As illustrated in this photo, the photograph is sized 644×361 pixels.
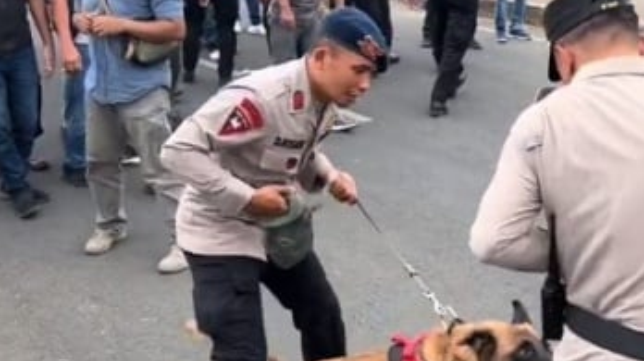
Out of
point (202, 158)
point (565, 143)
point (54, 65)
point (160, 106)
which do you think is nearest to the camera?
point (565, 143)

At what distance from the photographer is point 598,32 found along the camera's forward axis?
247cm

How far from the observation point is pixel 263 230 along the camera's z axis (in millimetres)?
3605

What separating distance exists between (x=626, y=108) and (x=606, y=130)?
6 centimetres

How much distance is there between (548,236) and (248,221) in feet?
4.08

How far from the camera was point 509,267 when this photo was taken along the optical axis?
2.63 m

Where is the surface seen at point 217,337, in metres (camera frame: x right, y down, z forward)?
(-0.31, 0.47, 3.52)

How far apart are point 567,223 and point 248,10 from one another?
9868mm

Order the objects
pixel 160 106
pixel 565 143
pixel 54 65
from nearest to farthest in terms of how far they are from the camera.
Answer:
pixel 565 143
pixel 160 106
pixel 54 65

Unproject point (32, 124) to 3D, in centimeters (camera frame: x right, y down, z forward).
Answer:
(-170, -33, 691)

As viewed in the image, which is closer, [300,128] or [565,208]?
[565,208]

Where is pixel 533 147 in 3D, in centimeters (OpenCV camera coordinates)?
(45, -7, 248)

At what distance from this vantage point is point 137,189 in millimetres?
7095

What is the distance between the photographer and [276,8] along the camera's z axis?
8.17 metres

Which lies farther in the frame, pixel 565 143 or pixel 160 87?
pixel 160 87

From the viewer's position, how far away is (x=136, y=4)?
584cm

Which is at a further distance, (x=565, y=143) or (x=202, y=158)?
(x=202, y=158)

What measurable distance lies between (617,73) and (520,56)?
8265 mm

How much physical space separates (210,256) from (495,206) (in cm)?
127

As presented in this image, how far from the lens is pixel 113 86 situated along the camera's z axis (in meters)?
5.86

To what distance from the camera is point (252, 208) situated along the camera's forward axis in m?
3.45

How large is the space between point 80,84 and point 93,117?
4.08 ft

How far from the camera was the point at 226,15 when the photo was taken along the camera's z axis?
929 cm
